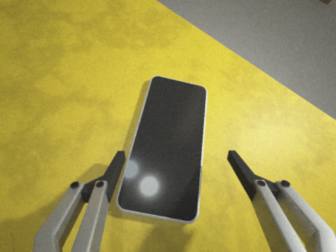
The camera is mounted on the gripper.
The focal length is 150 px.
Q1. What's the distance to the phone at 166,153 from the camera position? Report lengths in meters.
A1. 0.139

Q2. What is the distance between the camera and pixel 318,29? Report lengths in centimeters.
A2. 156.8

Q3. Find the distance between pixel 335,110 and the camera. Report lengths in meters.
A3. 1.111

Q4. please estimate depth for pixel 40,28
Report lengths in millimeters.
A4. 193

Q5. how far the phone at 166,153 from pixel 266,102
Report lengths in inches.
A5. 5.8

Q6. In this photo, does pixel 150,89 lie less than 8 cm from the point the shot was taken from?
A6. no

